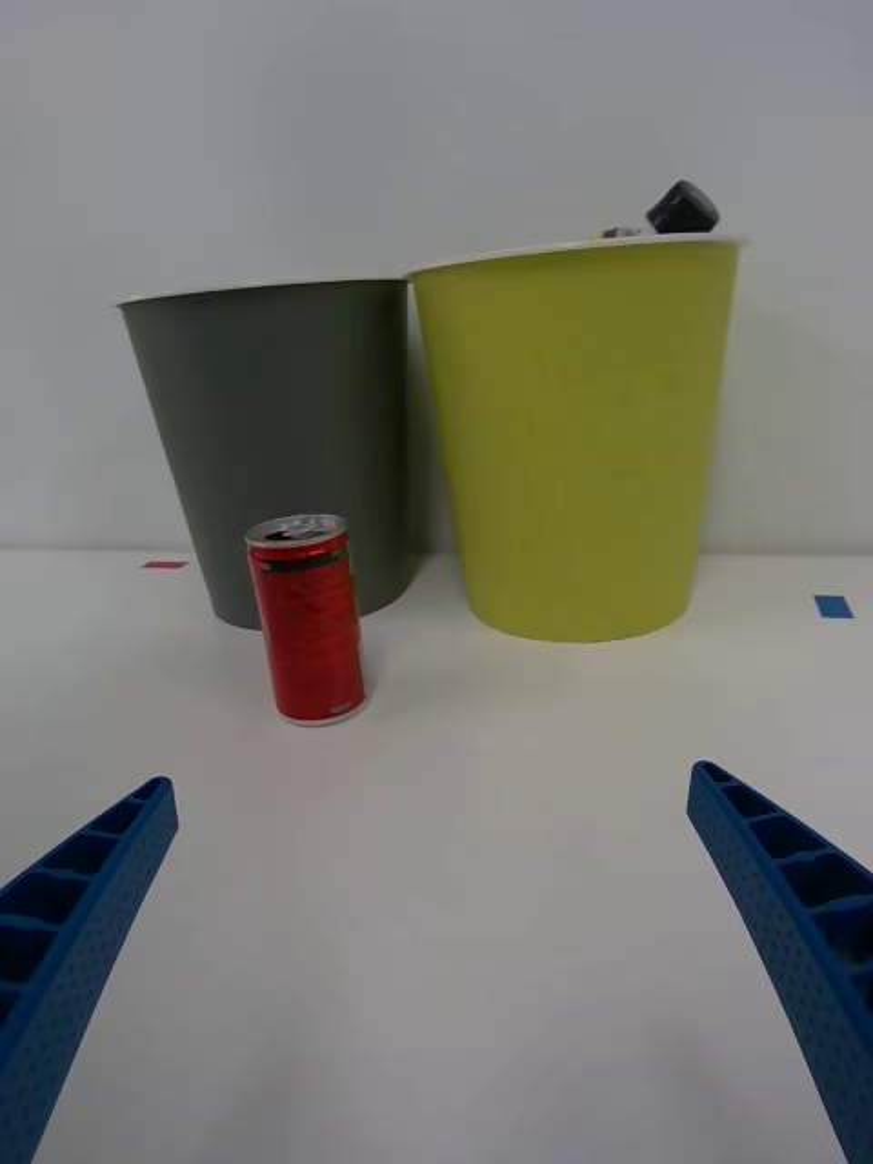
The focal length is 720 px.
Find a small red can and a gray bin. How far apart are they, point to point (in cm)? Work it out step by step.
Small red can: pixel (304, 584), depth ≈ 35.1 cm
Gray bin: pixel (244, 406), depth ≈ 43.8 cm
Gap across the image ≈ 12.2 cm
Depth gap = 43.8 − 35.1 = 8.7 cm
Total distance = √(gap across the image² + depth gap²) = √(12.2² + 8.7²) = 15.0 cm
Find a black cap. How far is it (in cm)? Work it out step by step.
Position in the image: (682, 208)
Edge pixels: (663, 196), (699, 232)
Apparent size = √((699 − 663)² + (232 − 196)²) = 51 px
True size ≈ 2.6 cm
Depth = focal length × true size / apparent size = 720 × 2.6 / 51 = 36.7 cm
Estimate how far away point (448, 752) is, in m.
0.354
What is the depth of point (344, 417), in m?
0.460
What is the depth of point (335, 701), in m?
0.379
